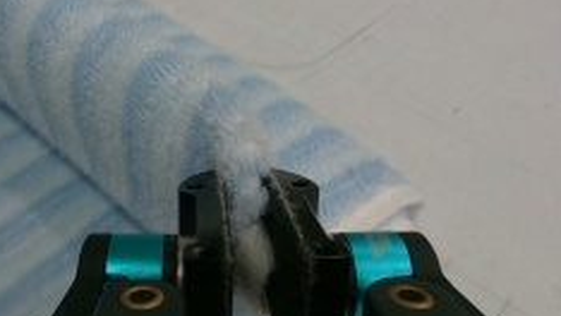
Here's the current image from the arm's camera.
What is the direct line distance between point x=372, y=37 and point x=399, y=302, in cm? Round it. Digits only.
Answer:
21
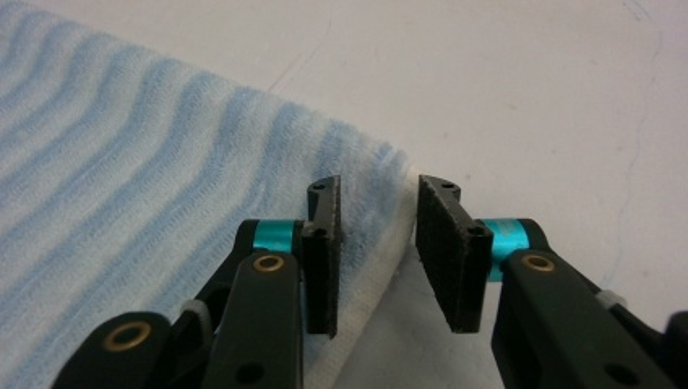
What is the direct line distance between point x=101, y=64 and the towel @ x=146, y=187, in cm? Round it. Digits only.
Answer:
8
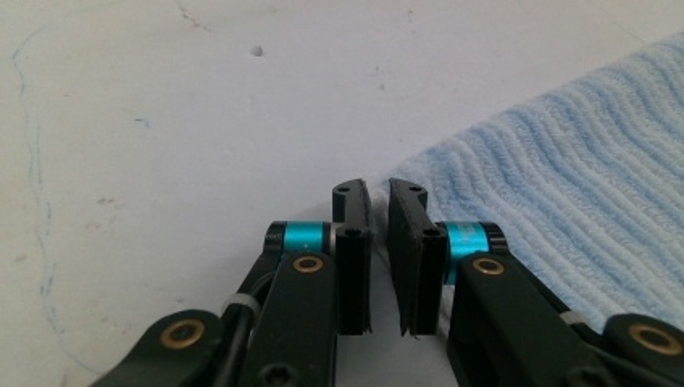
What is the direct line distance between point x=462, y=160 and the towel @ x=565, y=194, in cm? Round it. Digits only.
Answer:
4
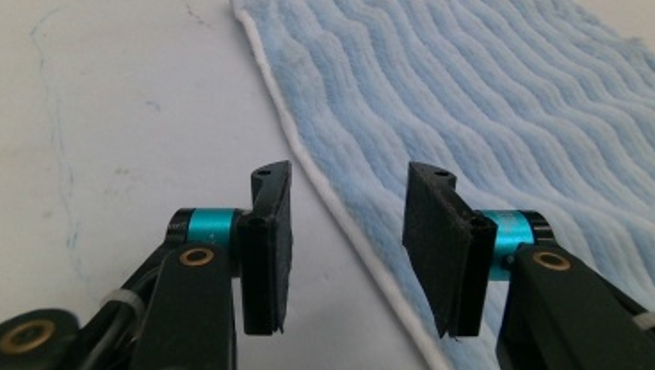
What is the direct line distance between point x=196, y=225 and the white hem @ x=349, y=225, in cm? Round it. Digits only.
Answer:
8
